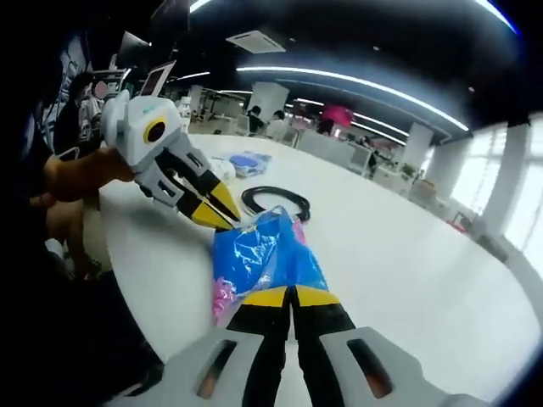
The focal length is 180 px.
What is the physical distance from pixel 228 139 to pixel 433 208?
3.170m

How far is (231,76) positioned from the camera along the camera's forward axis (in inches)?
158.32

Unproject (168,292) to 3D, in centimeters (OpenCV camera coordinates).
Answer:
(-11.3, 7.9, 12.3)

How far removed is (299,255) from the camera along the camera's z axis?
0.489ft

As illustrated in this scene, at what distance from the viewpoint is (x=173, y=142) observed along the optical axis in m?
0.173

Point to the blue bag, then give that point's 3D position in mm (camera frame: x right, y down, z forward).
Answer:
(263,254), at (-22, 39, 142)

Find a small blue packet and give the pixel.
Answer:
(249, 162)

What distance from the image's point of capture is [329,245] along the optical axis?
0.277 m

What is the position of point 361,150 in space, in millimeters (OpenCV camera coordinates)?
(1037, -821, 2414)

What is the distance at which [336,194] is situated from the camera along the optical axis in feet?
1.733

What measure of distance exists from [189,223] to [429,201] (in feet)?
10.907

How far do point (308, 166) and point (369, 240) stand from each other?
50.6 centimetres

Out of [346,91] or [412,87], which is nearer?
[412,87]

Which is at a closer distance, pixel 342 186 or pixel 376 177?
pixel 342 186

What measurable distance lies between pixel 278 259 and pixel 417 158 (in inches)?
224.40

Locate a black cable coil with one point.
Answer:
(276, 199)

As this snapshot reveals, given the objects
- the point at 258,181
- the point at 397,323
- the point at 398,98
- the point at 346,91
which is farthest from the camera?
the point at 346,91

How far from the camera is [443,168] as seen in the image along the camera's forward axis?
3492 mm

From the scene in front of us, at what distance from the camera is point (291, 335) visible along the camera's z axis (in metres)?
0.128

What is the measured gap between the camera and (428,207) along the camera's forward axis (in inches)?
95.89
